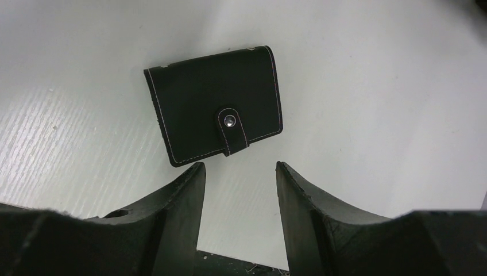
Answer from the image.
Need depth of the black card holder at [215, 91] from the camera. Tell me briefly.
Depth: 19.6 cm.
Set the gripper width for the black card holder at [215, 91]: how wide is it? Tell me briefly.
Around 10.3 cm, I'd say.
